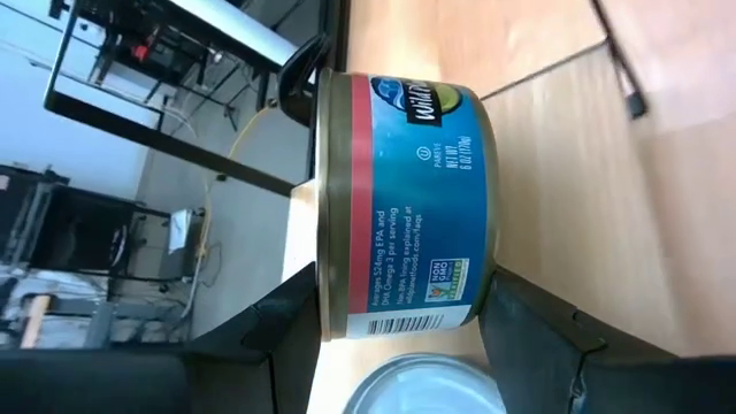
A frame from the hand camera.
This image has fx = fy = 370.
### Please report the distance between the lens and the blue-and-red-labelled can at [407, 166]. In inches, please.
3.2 inches.

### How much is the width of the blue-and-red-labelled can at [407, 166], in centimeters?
3.9 centimeters.

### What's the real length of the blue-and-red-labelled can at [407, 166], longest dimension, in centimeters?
6.4 centimeters.

